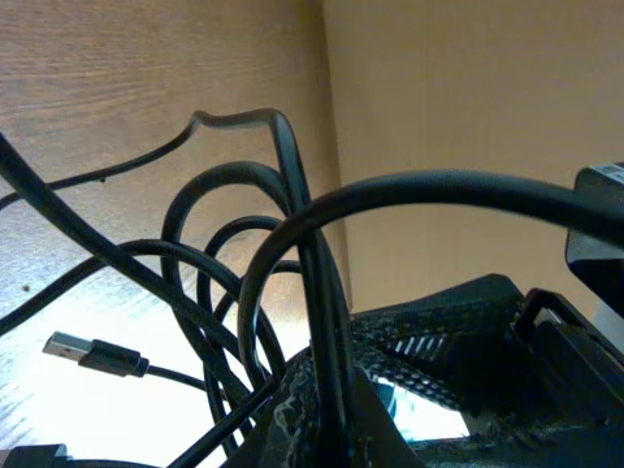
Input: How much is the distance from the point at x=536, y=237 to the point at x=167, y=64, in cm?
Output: 75.2 cm.
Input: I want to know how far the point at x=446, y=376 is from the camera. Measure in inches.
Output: 6.6 in.
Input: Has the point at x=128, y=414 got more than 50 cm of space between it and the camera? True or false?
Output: False.
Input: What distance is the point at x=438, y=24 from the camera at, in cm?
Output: 74.7 cm.
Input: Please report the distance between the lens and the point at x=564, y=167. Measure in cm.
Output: 76.0 cm.
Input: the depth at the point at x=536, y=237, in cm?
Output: 82.9 cm.
